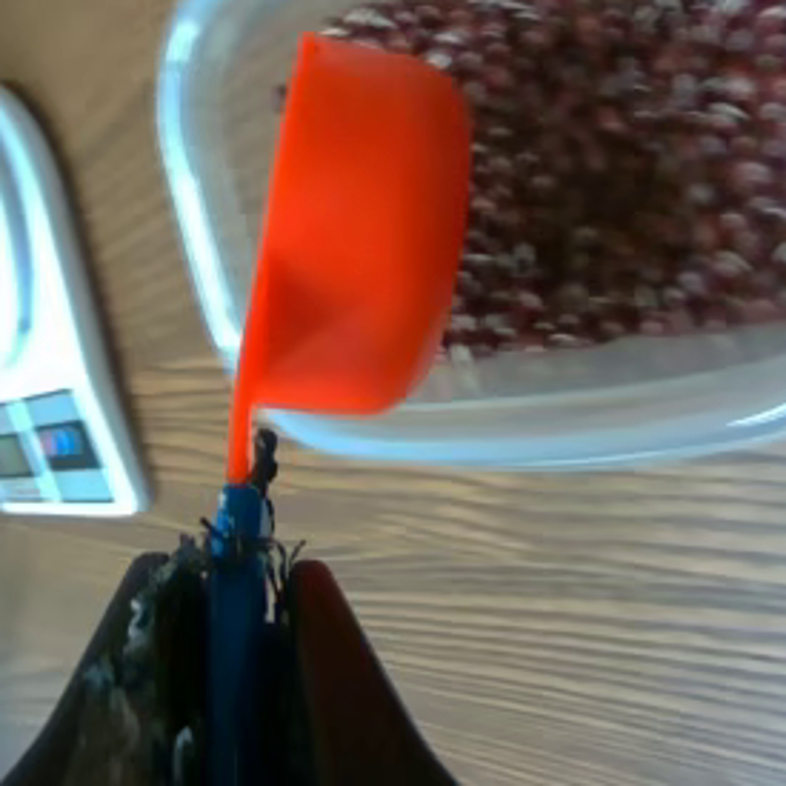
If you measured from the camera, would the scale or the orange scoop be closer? the orange scoop
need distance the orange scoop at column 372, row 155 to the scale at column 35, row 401 approx. 33.8 centimetres
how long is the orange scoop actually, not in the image approx. 5.8 centimetres
